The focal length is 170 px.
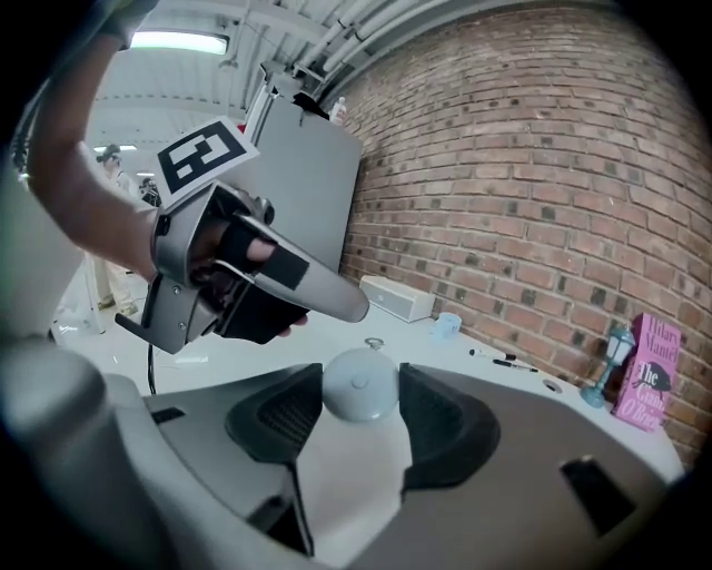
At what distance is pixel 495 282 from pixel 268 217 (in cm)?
54.6

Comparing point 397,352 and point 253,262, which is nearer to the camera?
point 253,262

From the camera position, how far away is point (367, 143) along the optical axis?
31.59 inches

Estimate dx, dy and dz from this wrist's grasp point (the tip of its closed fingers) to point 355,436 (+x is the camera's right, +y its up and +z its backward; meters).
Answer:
(0.002, -0.114, -0.041)

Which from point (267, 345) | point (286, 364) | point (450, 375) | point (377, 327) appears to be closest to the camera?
point (450, 375)

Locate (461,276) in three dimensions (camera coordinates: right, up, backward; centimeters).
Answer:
(31.9, 2.5, -48.4)

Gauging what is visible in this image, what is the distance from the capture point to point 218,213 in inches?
2.97

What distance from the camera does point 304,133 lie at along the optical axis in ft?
1.790

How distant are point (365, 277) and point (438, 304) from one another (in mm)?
279

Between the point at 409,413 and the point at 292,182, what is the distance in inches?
30.61

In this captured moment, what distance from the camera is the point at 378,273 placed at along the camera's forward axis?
753 millimetres

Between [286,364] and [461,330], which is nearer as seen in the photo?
[286,364]

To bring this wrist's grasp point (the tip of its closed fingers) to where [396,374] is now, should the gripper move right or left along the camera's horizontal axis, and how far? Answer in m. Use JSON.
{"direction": "right", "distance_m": 0.030}

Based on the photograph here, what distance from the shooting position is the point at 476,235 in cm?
44.3

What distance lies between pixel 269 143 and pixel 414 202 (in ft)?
2.017

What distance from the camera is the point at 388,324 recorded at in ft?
1.469

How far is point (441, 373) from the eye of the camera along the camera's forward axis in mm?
78

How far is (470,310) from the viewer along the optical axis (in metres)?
0.461

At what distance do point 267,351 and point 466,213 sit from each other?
25.15 inches

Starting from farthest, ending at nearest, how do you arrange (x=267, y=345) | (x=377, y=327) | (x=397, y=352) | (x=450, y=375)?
(x=377, y=327)
(x=397, y=352)
(x=267, y=345)
(x=450, y=375)

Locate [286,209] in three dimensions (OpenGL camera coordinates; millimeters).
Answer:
(-302, 307, -623)

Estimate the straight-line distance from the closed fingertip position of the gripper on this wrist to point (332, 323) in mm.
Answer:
302

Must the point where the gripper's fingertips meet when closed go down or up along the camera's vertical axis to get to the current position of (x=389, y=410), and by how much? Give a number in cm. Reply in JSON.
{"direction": "down", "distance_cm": 2.4}

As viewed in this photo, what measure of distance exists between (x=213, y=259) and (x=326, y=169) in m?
0.778

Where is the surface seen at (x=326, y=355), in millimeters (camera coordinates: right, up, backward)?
(-59, -125, -279)

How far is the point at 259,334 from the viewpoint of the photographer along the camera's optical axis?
13.5 centimetres

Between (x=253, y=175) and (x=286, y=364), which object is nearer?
(x=253, y=175)
